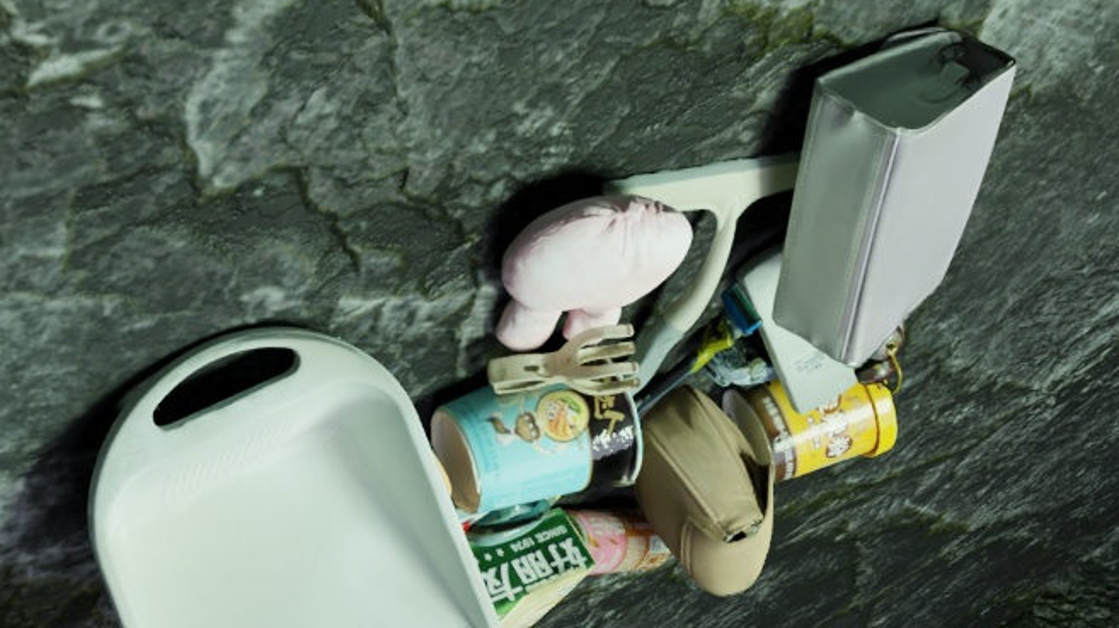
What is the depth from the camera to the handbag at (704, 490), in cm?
129.1
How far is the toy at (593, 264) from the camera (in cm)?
99.1
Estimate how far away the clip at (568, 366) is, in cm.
104.6
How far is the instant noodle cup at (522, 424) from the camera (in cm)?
108.7
